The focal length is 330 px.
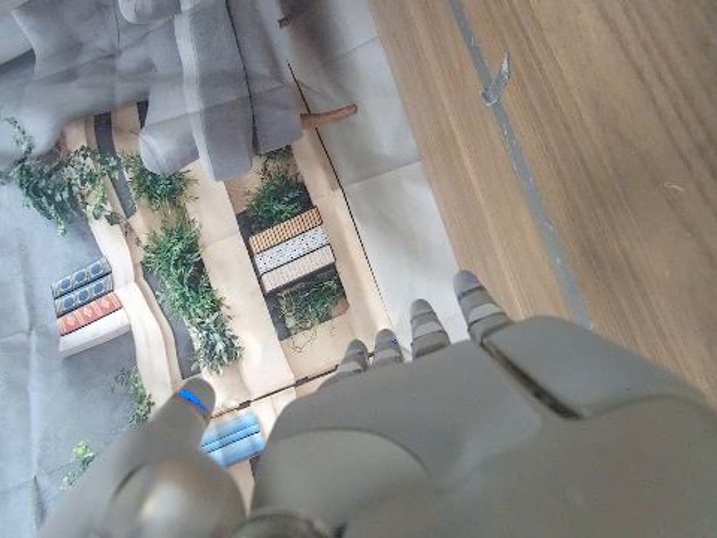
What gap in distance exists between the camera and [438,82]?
390 mm

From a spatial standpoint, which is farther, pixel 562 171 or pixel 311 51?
pixel 311 51

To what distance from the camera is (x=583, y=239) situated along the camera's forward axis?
22.1cm

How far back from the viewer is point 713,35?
4.91 inches

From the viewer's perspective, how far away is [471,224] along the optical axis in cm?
41.5

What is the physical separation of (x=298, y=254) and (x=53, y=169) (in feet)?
1.547

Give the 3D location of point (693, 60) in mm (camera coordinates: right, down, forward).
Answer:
(120, -68, 133)

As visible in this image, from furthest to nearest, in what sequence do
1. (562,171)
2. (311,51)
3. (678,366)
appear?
(311,51) > (562,171) > (678,366)

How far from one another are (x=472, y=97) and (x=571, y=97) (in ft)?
0.430

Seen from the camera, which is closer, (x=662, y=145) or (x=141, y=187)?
(x=662, y=145)

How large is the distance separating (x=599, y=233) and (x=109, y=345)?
695 mm

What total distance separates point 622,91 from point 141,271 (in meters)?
0.625

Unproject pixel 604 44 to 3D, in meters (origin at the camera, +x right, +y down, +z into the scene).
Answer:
(0.112, -0.095, 0.167)

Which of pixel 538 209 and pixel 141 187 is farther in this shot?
pixel 141 187

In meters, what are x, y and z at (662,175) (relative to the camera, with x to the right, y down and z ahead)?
(0.131, -0.037, 0.157)

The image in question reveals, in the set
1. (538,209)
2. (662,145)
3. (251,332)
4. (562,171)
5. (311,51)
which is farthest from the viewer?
(311,51)

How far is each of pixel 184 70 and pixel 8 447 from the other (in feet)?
2.250

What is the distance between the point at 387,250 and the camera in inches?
20.57

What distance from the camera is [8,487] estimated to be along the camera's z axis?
0.489m

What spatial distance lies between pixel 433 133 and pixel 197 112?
414 millimetres

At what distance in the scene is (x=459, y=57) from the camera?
1.049ft

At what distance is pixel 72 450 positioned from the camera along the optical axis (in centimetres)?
49.4

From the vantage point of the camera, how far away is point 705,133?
0.443 ft
